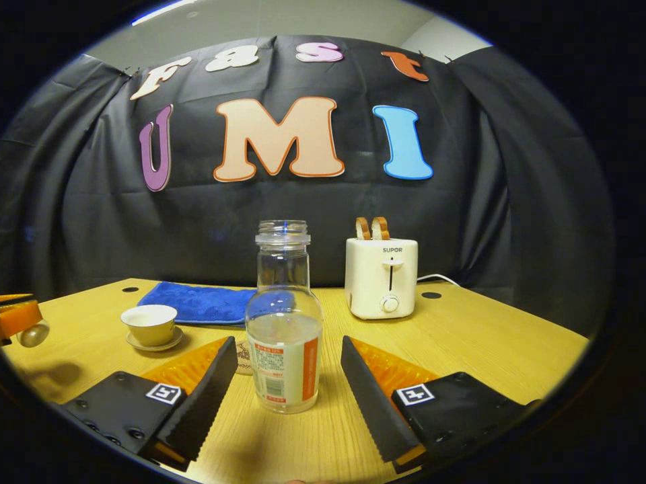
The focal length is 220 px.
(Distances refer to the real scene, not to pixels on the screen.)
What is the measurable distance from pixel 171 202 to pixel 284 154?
38.2cm

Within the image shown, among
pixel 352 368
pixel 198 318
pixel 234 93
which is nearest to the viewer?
pixel 352 368

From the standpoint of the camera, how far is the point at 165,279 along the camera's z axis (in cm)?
56.2

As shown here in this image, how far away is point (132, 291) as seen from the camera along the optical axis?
16.95 inches

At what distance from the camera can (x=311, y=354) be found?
13.2 centimetres

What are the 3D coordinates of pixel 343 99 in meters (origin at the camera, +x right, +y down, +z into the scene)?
(0.080, -0.493, 0.520)

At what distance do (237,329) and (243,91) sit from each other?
756mm

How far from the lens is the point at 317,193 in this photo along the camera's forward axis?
1.797ft

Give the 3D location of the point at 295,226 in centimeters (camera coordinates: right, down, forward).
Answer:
(-1.8, -1.1, 13.5)

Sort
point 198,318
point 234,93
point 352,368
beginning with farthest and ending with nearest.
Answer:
point 234,93, point 198,318, point 352,368

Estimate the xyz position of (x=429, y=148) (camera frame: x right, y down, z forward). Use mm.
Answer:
(331, -316, 538)

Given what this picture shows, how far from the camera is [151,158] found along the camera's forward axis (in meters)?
0.48

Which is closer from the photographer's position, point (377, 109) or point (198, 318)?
point (198, 318)

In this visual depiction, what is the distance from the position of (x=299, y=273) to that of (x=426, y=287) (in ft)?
1.80

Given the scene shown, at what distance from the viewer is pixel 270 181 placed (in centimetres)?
53.4

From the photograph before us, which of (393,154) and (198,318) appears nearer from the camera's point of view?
(198,318)

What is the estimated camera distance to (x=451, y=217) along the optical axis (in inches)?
21.96

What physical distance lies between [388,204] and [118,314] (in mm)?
735

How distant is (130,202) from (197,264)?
1.184 ft

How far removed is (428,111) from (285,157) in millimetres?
521

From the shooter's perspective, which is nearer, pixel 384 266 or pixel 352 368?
pixel 352 368

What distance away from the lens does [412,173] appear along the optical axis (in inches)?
21.44

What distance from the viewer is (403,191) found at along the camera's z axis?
55.2 centimetres
